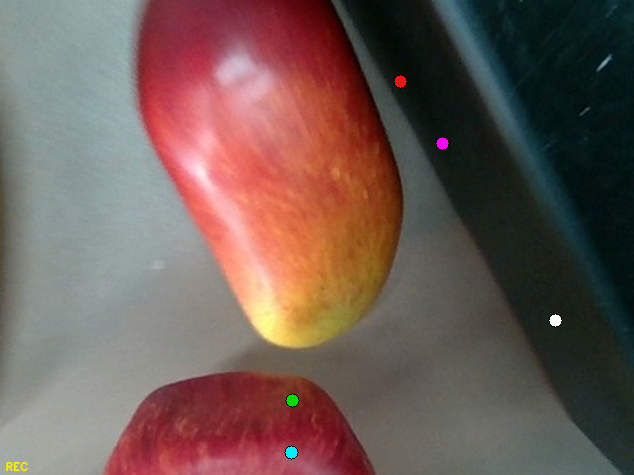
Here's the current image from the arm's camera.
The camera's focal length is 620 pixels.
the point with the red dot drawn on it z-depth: 19.2 cm
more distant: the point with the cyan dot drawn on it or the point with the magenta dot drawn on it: The point with the magenta dot drawn on it
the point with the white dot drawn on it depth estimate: 16.5 cm
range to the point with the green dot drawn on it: 14.5 cm
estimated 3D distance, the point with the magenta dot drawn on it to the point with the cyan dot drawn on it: 9.9 cm
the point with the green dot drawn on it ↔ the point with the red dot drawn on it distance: 10.3 cm
